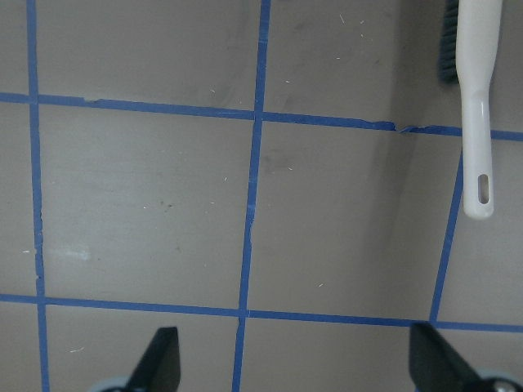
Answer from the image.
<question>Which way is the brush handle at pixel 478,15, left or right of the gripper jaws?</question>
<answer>right</answer>
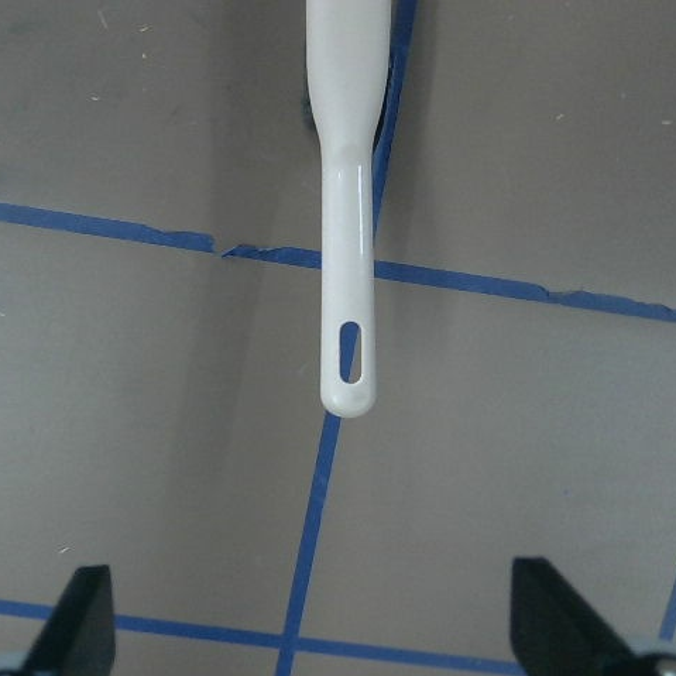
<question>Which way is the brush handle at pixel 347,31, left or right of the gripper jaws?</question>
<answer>right</answer>
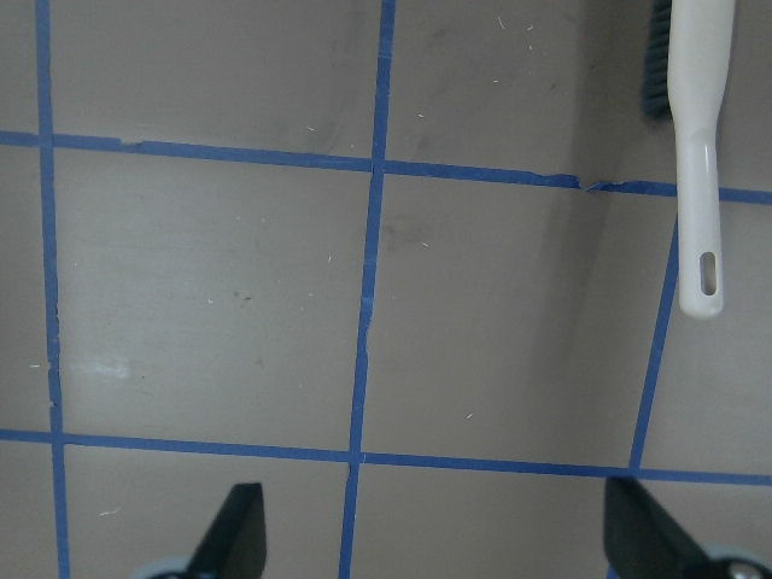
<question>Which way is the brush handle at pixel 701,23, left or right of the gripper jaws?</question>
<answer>right</answer>
